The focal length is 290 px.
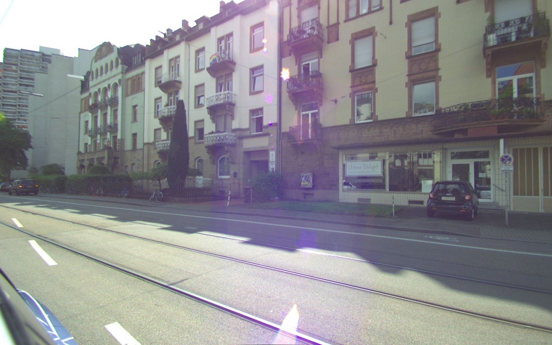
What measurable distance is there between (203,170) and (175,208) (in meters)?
10.1

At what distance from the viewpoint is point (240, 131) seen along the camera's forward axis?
2447 cm

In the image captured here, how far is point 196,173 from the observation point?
23.5 m

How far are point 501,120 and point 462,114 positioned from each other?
1930mm

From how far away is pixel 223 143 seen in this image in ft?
79.6

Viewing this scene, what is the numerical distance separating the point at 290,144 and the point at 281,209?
6.78 m

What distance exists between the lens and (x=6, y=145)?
48.5 m

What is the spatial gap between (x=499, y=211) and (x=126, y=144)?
37695 millimetres

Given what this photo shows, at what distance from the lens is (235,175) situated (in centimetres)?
2443

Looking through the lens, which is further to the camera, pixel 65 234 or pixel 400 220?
pixel 400 220

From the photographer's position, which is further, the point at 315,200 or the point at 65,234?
the point at 315,200

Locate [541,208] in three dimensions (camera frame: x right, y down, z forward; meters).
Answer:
(12.55, 1.66, 13.32)

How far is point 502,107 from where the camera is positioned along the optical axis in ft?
44.5

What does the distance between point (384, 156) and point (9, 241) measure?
707 inches

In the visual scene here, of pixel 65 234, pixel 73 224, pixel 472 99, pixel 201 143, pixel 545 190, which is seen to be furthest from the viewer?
pixel 201 143

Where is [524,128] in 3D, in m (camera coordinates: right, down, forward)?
(12.00, -1.99, 13.62)

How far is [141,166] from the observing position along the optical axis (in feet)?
113

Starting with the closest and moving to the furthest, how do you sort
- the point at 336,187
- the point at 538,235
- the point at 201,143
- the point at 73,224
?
the point at 538,235 → the point at 73,224 → the point at 336,187 → the point at 201,143

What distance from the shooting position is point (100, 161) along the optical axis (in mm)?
36356

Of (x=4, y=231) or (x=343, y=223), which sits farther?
(x=343, y=223)

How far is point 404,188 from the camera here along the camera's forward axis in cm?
1936

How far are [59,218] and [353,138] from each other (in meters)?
16.1

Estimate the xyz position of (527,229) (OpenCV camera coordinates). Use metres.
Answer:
(8.50, 1.88, 9.53)
